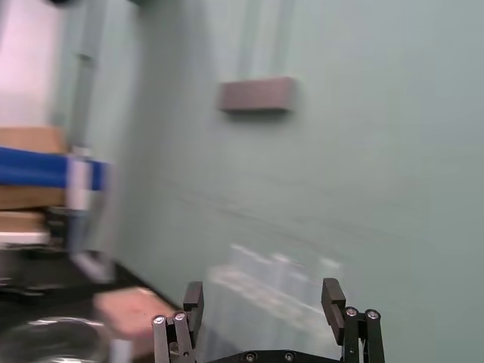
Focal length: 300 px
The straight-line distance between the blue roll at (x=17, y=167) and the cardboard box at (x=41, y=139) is 124.7 cm.
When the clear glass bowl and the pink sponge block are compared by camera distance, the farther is the pink sponge block.
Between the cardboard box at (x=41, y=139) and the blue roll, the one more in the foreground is the blue roll.
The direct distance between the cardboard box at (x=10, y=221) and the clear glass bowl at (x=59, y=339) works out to 157.3 cm.
